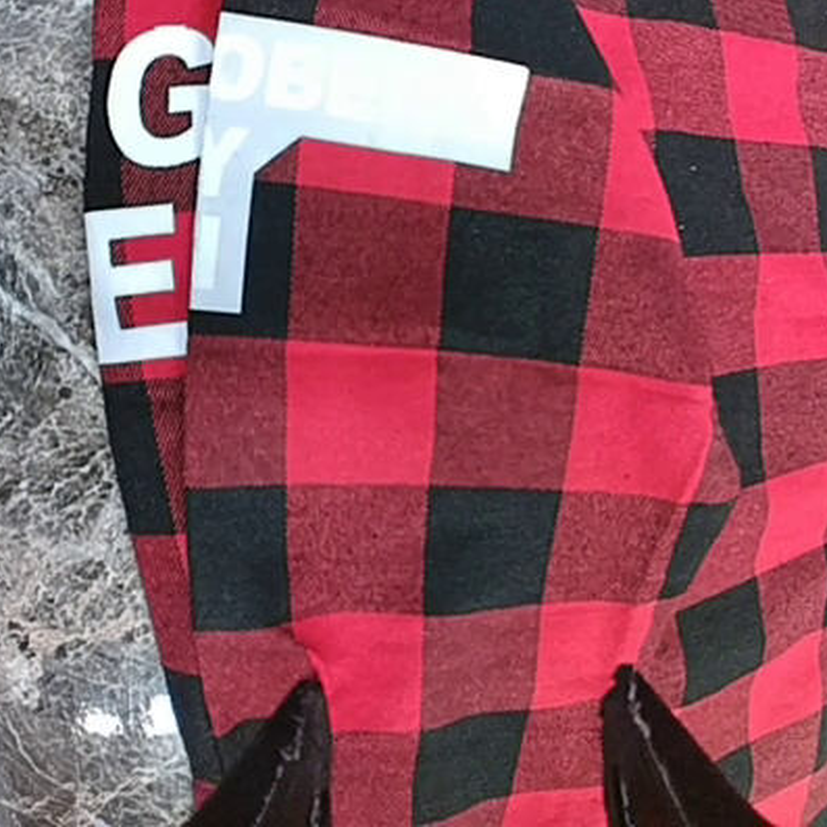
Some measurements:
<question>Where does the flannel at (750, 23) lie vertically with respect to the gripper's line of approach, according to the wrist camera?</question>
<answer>Up 96 millimetres</answer>
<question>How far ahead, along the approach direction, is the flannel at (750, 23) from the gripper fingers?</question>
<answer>192 millimetres</answer>
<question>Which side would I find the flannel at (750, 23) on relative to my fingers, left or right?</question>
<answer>Right</answer>
